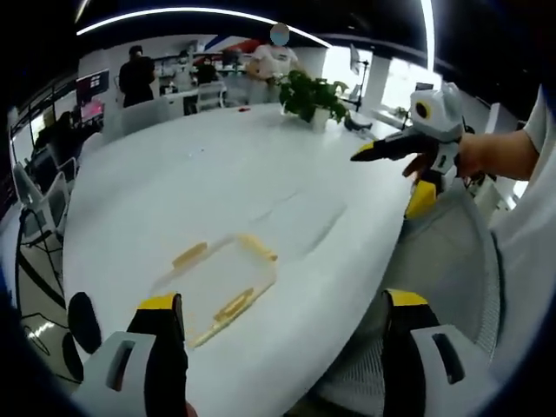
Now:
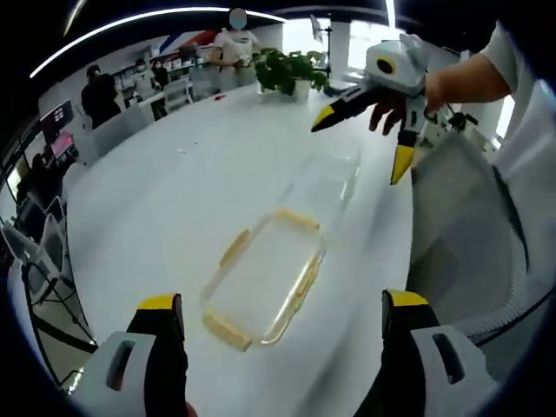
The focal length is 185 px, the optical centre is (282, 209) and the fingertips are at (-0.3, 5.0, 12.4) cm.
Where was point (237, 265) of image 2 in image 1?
[190, 271]
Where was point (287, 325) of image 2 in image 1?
[212, 336]
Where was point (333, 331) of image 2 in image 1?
[255, 352]
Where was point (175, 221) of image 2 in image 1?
[158, 216]
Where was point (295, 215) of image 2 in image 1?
[257, 243]
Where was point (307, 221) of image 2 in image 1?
[266, 251]
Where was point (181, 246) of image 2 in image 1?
[154, 240]
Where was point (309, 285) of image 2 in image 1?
[242, 309]
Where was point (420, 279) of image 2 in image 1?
[369, 327]
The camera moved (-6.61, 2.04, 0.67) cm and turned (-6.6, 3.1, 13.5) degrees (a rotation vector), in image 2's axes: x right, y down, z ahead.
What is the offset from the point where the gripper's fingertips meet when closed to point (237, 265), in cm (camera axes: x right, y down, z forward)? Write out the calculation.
In image 1: (190, 271)
Lens distortion: too large to triangulate
Depth: about 23.6 cm
Right of the camera: about -6.1 cm
Down from the camera: about 7.5 cm
From the fingertips = (right, down, depth) - fingertips = (-6.1, 7.5, 23.6) - (-0.3, 5.0, 12.4) = (-5.8, 2.5, 11.2) cm
Would the fingertips close on that exact spot? no
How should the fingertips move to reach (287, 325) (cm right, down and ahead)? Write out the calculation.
In image 1: (212, 336)
Lens distortion: too large to triangulate
Depth: about 18.2 cm
Right of the camera: about 0.6 cm
Down from the camera: about 13.3 cm
From the fingertips = (right, down, depth) - fingertips = (0.6, 13.3, 18.2) - (-0.3, 5.0, 12.4) = (0.9, 8.3, 5.8) cm
Would the fingertips close on that exact spot? no
